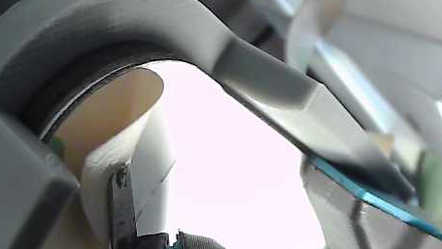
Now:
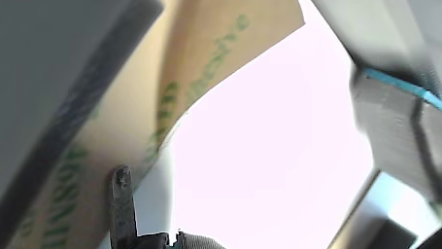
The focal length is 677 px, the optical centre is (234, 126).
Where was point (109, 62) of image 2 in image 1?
[32, 238]
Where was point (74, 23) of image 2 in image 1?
[1, 202]
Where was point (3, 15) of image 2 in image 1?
out of view
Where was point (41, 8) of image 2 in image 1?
out of view
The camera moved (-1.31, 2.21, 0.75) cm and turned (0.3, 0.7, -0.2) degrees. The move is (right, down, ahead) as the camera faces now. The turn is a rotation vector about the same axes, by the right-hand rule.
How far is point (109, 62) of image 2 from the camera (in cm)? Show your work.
In image 1: (32, 238)
Lens distortion: too large to triangulate
Estimated depth ≈ 7.5 cm
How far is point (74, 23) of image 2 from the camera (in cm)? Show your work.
In image 1: (1, 202)
Lens distortion: too large to triangulate
Estimated depth ≈ 7.5 cm
